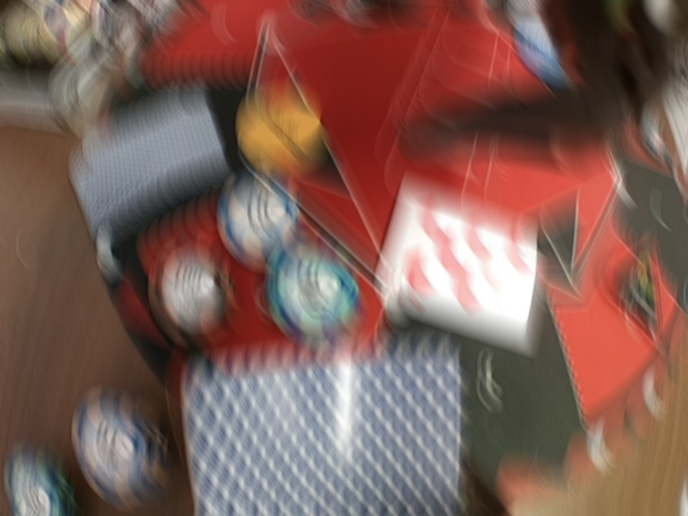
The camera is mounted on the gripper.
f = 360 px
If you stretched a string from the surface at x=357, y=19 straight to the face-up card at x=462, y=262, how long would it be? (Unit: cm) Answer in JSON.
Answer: {"result_cm": 20.8}
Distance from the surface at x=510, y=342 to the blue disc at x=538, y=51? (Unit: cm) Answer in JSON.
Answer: {"result_cm": 26.0}
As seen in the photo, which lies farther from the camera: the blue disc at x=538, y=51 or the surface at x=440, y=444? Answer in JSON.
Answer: {"result": "blue disc at x=538, y=51"}
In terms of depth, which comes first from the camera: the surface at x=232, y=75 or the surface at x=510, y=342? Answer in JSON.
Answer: {"result": "surface at x=510, y=342"}
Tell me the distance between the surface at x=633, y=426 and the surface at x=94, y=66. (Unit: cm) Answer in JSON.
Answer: {"result_cm": 42.8}
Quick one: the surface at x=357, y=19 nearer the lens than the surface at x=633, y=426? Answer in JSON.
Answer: {"result": false}
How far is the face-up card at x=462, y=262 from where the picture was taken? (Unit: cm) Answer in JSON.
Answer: {"result_cm": 18.1}
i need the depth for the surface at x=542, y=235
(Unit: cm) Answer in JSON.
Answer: {"result_cm": 19.4}
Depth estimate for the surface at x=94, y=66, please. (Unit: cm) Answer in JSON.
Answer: {"result_cm": 18.0}
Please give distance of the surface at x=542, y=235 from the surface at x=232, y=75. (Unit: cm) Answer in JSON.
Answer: {"result_cm": 22.0}
